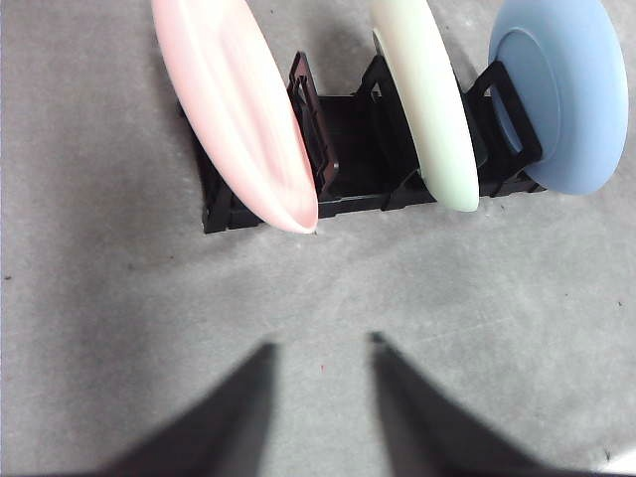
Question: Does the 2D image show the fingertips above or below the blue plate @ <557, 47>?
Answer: below

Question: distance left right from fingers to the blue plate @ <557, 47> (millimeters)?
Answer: 173 mm right

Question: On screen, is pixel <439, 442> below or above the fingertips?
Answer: below

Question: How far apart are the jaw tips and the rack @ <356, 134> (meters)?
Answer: 0.327 m

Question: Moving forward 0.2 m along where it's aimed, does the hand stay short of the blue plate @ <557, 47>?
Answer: yes

